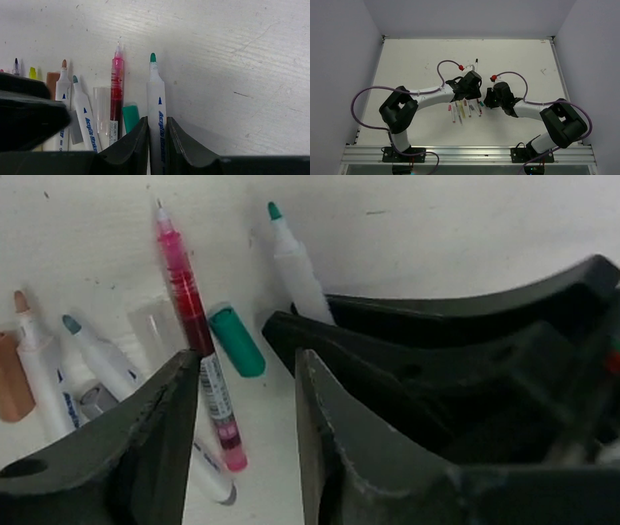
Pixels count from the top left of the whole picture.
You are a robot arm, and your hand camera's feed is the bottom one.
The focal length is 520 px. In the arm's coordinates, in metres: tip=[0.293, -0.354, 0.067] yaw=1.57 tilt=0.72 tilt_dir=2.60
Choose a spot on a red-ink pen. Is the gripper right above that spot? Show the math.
Red-ink pen: at (191, 314)
Going straight down, the gripper lands at: (190, 300)
Offset right in the image ≈ 0.000 m
Offset up in the image ≈ -0.005 m
Image right, in the arm's axes = (cos(yaw), sin(yaw)) = (cos(1.57), sin(1.57)) = (0.001, 1.000)
Image up, in the arm's axes = (-sin(yaw), cos(yaw)) = (-1.000, 0.001)
Move = offset right × image right + offset up × image up = 0.000 × (0.001, 1.000) + (-0.005) × (-1.000, 0.001) = (0.005, 0.000) m
New position = tip + move = (0.293, -0.354) + (0.005, 0.000) = (0.298, -0.354) m
Length of the move = √(0.005² + 0.000²) = 0.005 m
Lined up (within 0.02 m)? 0.005 < 0.02, so yes
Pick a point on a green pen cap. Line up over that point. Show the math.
Green pen cap: at (235, 339)
Going straight down, the gripper lands at: (190, 300)
Offset right in the image ≈ 0.018 m
Offset up in the image ≈ -0.018 m
Image right, in the arm's axes = (cos(yaw), sin(yaw)) = (cos(1.57), sin(1.57)) = (0.001, 1.000)
Image up, in the arm's axes = (-sin(yaw), cos(yaw)) = (-1.000, 0.001)
Move = offset right × image right + offset up × image up = 0.018 × (0.001, 1.000) + (-0.018) × (-1.000, 0.001) = (0.018, 0.018) m
New position = tip + move = (0.293, -0.354) + (0.018, 0.018) = (0.311, -0.336) m
Length of the move = √(0.018² + 0.018²) = 0.025 m
Lined up before the move (within 0.02 m)? 0.025 ≥ 0.02, so no
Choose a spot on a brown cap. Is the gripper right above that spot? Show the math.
Brown cap: at (4, 376)
Going straight down, the gripper lands at: (190, 300)
Offset right in the image ≈ -0.068 m
Offset up in the image ≈ -0.019 m
Image right, in the arm's axes = (cos(yaw), sin(yaw)) = (cos(1.57), sin(1.57)) = (0.001, 1.000)
Image up, in the arm's axes = (-sin(yaw), cos(yaw)) = (-1.000, 0.001)
Move = offset right × image right + offset up × image up = -0.068 × (0.001, 1.000) + (-0.019) × (-1.000, 0.001) = (0.019, -0.068) m
New position = tip + move = (0.293, -0.354) + (0.019, -0.068) = (0.312, -0.422) m
Length of the move = √(0.019² + (-0.068)²) = 0.071 m
Lined up (within 0.02 m)? 0.071 ≥ 0.02, so no
